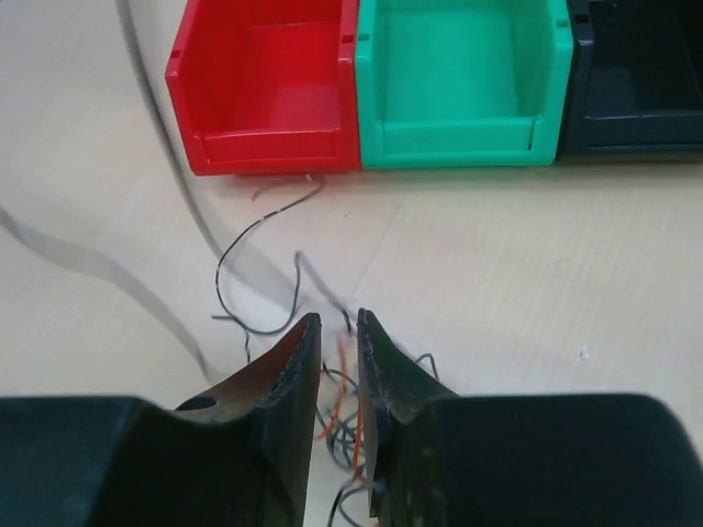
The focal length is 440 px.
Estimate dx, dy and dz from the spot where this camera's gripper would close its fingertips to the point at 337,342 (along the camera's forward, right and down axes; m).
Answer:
(0.120, -0.005, 0.028)

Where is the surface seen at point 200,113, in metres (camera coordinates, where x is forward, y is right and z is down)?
(0.293, -0.104, -0.104)

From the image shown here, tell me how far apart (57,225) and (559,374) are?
0.371 metres

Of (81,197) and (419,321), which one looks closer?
(419,321)

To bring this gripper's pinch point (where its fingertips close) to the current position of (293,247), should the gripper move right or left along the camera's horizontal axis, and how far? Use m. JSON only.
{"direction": "left", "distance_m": 0.036}

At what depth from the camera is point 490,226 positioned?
0.284m

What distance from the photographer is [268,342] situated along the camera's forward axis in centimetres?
27.6

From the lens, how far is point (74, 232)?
330mm

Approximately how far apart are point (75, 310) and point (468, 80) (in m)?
0.333

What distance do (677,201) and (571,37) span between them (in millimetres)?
126

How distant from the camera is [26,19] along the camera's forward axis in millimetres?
439

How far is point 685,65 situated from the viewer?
0.306m

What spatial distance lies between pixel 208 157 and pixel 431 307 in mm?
179

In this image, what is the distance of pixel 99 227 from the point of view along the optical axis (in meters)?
0.328

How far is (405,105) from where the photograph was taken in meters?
0.327

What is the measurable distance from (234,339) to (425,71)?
0.246 m

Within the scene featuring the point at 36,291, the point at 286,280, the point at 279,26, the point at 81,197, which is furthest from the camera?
the point at 279,26

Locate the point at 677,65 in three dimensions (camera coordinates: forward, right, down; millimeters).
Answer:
(307, 231, -144)

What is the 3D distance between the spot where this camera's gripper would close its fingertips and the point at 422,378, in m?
0.064

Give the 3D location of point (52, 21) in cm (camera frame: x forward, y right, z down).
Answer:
(43.3, -30.4, -24.7)

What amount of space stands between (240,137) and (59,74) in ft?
0.824

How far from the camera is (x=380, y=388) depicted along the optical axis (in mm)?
82

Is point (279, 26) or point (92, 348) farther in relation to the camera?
point (279, 26)

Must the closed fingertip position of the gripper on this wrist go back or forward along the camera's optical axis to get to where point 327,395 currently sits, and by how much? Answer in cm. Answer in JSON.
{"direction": "forward", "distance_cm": 10.9}

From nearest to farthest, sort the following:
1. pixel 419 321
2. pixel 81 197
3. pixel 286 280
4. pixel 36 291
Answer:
pixel 419 321
pixel 286 280
pixel 36 291
pixel 81 197

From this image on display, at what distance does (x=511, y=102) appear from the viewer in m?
0.315

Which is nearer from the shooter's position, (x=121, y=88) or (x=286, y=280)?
(x=286, y=280)
